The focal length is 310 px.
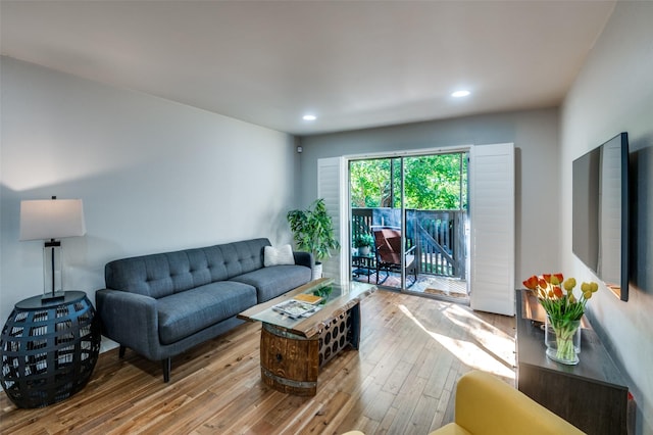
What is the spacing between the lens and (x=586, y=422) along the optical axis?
1376 millimetres

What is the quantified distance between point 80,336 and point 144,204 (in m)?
1.35

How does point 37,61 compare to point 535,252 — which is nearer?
point 37,61

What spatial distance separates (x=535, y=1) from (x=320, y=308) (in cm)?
235

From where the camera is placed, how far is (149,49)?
7.02 feet

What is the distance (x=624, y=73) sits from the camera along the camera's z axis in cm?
153

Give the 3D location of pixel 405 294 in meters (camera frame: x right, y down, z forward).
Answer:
(1.15, 1.12, 4.46)

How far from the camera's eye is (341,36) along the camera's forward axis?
1.98 meters

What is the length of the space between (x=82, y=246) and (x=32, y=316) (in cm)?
76

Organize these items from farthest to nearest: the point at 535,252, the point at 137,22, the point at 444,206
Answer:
the point at 444,206
the point at 535,252
the point at 137,22

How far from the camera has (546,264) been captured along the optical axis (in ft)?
11.7

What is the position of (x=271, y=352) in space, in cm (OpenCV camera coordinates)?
(-40, 100, 226)

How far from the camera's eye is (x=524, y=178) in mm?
3641

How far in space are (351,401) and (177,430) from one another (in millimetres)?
1108

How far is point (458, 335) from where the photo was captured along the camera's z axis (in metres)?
3.13

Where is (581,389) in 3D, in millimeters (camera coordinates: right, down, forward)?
(1142, 771, 1375)

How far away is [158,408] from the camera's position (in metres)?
2.06

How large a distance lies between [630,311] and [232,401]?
233cm

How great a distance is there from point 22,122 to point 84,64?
0.62 meters

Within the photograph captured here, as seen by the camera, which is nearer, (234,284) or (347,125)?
(234,284)

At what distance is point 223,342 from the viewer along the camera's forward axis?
3029 mm

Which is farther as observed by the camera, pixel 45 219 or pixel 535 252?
pixel 535 252

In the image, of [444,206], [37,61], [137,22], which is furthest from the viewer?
[444,206]
